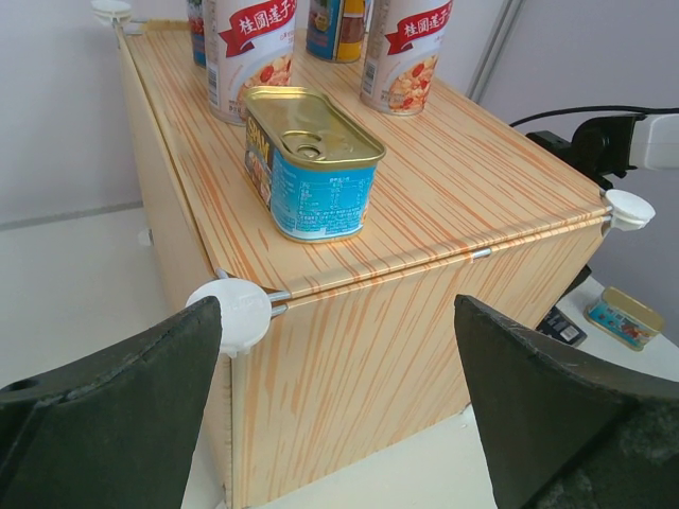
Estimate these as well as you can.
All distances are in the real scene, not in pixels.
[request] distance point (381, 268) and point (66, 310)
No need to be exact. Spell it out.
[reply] forty-seven centimetres
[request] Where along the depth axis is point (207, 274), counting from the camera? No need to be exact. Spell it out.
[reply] twenty centimetres
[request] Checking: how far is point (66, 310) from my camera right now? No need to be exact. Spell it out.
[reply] fifty-one centimetres
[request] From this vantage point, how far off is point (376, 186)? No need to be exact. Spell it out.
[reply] twenty-eight centimetres
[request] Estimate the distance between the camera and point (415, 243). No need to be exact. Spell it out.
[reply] twenty-three centimetres
